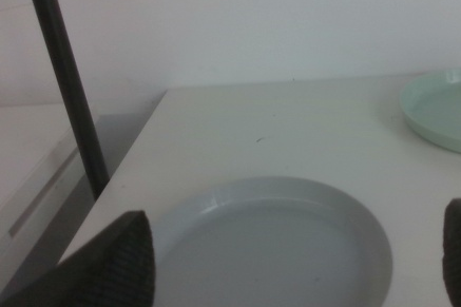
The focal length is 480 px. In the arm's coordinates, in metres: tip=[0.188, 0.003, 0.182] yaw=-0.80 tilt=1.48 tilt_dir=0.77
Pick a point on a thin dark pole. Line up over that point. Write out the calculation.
Thin dark pole: at (87, 133)
Going straight down, the gripper lands: below the picture
Offset right in the picture ≈ -0.203 m
Offset up in the picture ≈ 0.324 m
Picture right, in the arm's axes = (cos(yaw), sin(yaw)) = (cos(-0.80), sin(-0.80)) = (0.697, -0.717)
Picture up, in the arm's axes = (-sin(yaw), cos(yaw)) = (0.717, 0.697)
Move = offset right × picture right + offset up × picture up = -0.203 × (0.697, -0.717) + 0.324 × (0.717, 0.697) = (0.091, 0.371) m
Goal = tip + move = (0.188, 0.003) + (0.091, 0.371) = (0.279, 0.374) m
Length of the move = √(0.091² + 0.371²) = 0.382 m
Lined up already (within 0.02 m)? 0.382 ≥ 0.02, so no
